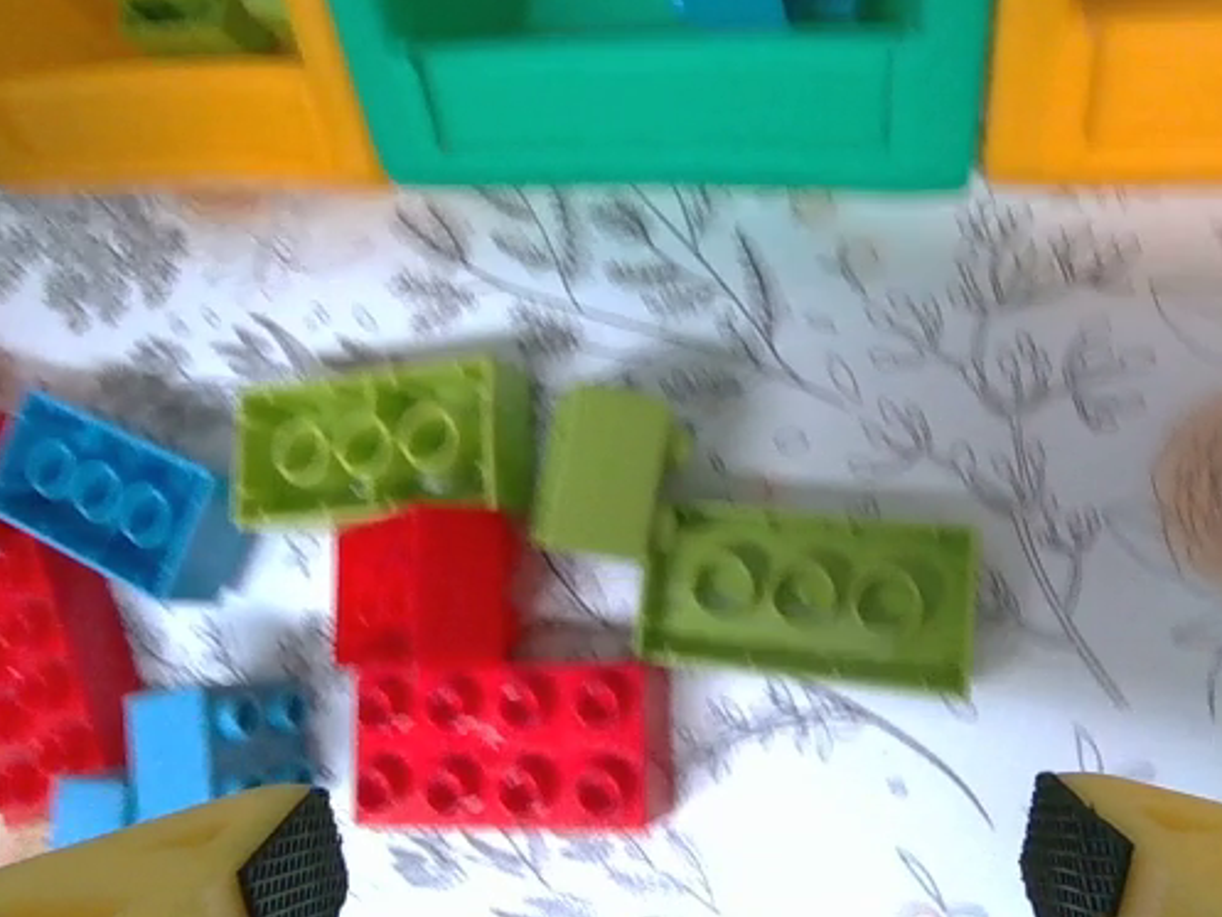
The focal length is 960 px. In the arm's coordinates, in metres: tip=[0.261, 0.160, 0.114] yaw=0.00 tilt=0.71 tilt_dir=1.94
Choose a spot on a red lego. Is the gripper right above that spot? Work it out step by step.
Red lego: at (507, 743)
Where the gripper would land: (831, 745)
Gap right in the image: about -0.061 m
Gap up in the image: about 0.001 m
Image right, in the arm's axes = (cos(yaw), sin(yaw)) = (cos(0.00), sin(0.00)) = (1.000, 0.000)
Image up, in the arm's axes = (-sin(yaw), cos(yaw)) = (0.000, 1.000)
Move = gap right * image right + gap up * image up = -0.061 * (1.000, 0.000) + 0.001 * (0.000, 1.000) = (-0.061, 0.001) m
Goal = tip + move = (0.261, 0.160) + (-0.061, 0.001) = (0.200, 0.161) m
Length of the move = sqrt((-0.061)^2 + 0.001^2) = 0.061 m
Lined up (within 0.02 m)? 0.061 >= 0.02, so no
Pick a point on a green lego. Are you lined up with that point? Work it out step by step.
Green lego: at (758, 588)
Where the gripper would land: (831, 745)
Gap right in the image: about -0.012 m
Gap up in the image: about 0.031 m
Image right, in the arm's axes = (cos(yaw), sin(yaw)) = (cos(0.00), sin(0.00)) = (1.000, 0.000)
Image up, in the arm's axes = (-sin(yaw), cos(yaw)) = (0.000, 1.000)
Move = gap right * image right + gap up * image up = -0.012 * (1.000, 0.000) + 0.031 * (0.000, 1.000) = (-0.012, 0.031) m
Goal = tip + move = (0.261, 0.160) + (-0.012, 0.031) = (0.249, 0.191) m
Length of the move = sqrt((-0.012)^2 + 0.031^2) = 0.033 m
Lined up (within 0.02 m)? 0.033 >= 0.02, so no
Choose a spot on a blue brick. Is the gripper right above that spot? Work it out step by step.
Blue brick: at (119, 502)
Where the gripper would land: (831, 745)
Gap right in the image: about -0.160 m
Gap up in the image: about 0.055 m
Image right, in the arm's axes = (cos(yaw), sin(yaw)) = (cos(0.00), sin(0.00)) = (1.000, 0.000)
Image up, in the arm's axes = (-sin(yaw), cos(yaw)) = (0.000, 1.000)
Move = gap right * image right + gap up * image up = -0.160 * (1.000, 0.000) + 0.055 * (0.000, 1.000) = (-0.160, 0.055) m
Goal = tip + move = (0.261, 0.160) + (-0.160, 0.055) = (0.101, 0.215) m
Length of the move = sqrt((-0.160)^2 + 0.055^2) = 0.169 m
Lined up (within 0.02 m)? 0.169 >= 0.02, so no
